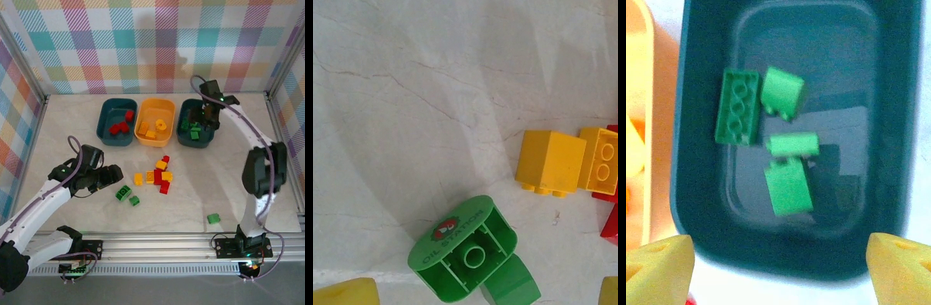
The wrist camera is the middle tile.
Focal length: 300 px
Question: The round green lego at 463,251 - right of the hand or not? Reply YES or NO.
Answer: NO

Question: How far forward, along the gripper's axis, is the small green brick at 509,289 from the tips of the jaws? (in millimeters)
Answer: 84 mm

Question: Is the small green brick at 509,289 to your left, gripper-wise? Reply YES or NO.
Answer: NO

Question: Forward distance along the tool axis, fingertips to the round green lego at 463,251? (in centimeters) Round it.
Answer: 7 cm

